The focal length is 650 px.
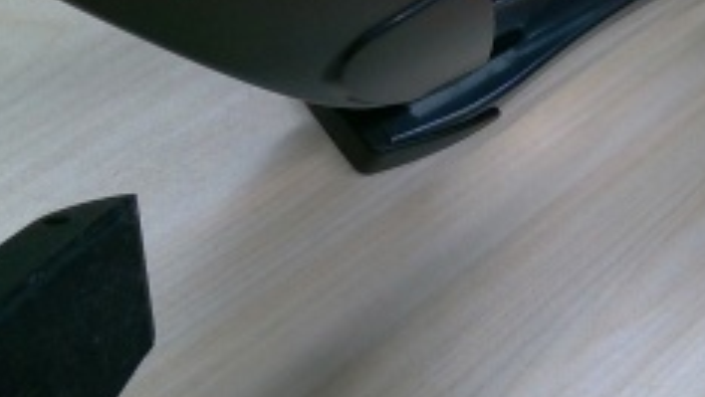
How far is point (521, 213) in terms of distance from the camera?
0.198 metres

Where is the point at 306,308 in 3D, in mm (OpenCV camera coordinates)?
(-12, 30, 178)

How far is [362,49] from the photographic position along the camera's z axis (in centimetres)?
12.1

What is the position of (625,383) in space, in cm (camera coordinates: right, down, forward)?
(8.1, 5.5, 18.2)

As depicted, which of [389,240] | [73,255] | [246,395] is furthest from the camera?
[389,240]

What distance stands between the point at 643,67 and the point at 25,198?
202 mm

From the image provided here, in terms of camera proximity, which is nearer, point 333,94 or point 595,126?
point 333,94

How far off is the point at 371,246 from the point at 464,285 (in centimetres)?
2.9

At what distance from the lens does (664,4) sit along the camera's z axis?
23.9cm

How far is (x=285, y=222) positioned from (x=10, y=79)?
0.283ft

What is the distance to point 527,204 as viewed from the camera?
199 millimetres

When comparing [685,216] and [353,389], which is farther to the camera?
[685,216]

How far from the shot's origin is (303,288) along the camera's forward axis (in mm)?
181

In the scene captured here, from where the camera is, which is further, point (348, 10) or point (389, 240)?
point (389, 240)

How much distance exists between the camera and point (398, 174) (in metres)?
0.197

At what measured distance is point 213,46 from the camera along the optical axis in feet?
0.329

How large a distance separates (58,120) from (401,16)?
0.116 m

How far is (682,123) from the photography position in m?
0.219

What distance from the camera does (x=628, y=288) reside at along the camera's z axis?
19.3 centimetres

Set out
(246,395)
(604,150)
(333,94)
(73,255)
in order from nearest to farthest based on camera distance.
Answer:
(73,255), (333,94), (246,395), (604,150)

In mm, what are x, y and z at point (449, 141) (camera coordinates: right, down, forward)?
(31, -17, 200)

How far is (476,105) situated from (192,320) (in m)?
0.103

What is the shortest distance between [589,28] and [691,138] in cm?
5.4
